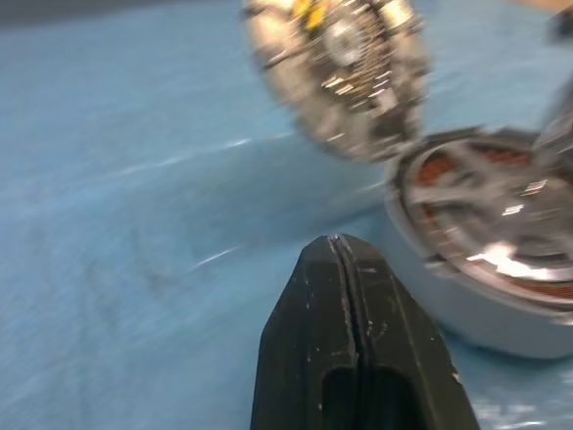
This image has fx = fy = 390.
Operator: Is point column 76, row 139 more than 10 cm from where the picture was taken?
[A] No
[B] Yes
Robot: [B]
